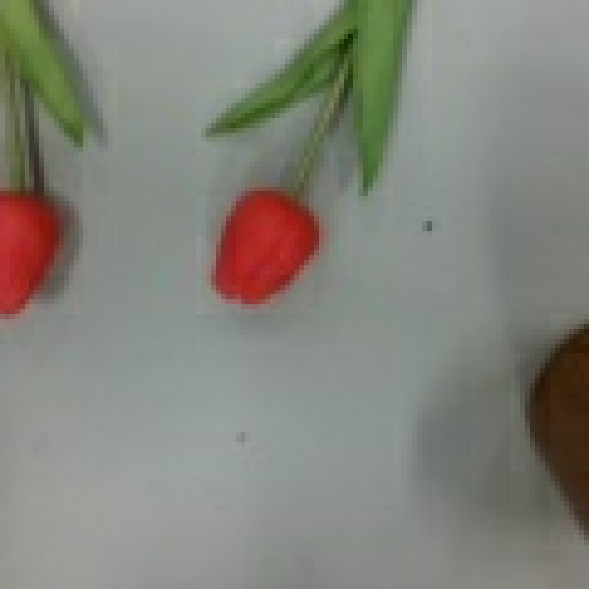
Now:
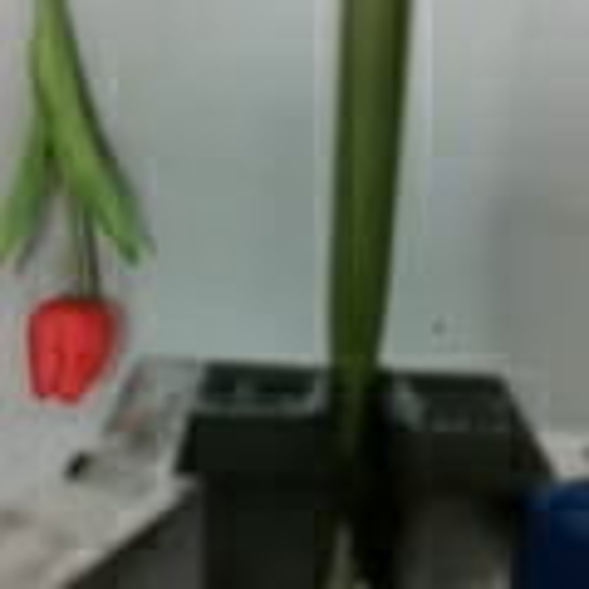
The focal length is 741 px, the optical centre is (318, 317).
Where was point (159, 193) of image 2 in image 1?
[111, 69]
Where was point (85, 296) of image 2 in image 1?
[25, 190]
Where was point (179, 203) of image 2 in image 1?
[134, 81]
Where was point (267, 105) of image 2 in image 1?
out of view
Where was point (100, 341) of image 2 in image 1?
[42, 239]
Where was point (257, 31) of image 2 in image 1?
out of view
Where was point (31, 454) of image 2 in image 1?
out of view
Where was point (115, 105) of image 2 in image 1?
out of view
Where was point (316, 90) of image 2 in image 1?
out of view
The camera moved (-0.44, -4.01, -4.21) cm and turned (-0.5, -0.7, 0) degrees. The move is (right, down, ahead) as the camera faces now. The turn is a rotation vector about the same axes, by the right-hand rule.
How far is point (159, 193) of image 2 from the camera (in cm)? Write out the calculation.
Match in image 1: (111, 69)
Lens distortion: small
Corrected for the turn = (111, 69) rotated by (0.5, 0.7, 0) degrees = (120, 63)
Parallax in y = 63 − 193 = -130 px
Pixels from centre = 63 − 317 = -254 px
Depth = (focal length × move down − pixels from centre × move ahead) / parallax = (741 × (-4.01) − (-254) × (-4.21)) / (-130) = (-2971.41 − 1069.34) / (-130) = -4040.75 / (-130) = 31.1 cm
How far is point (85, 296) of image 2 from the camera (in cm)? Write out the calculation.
Match in image 1: (25, 190)
Lens distortion: small
Corrected for the turn = (25, 190) rotated by (0.5, 0.7, 0) degrees = (35, 184)
Parallax in y = 184 − 296 = -112 px
Pixels from centre = 184 − 317 = -133 px
Depth = (focal length × move down − pixels from centre × move ahead) / parallax = (741 × (-4.01) − (-133) × (-4.21)) / (-112) = (-2971.41 − 559.93) / (-112) = -3531.34 / (-112) = 31.5 cm
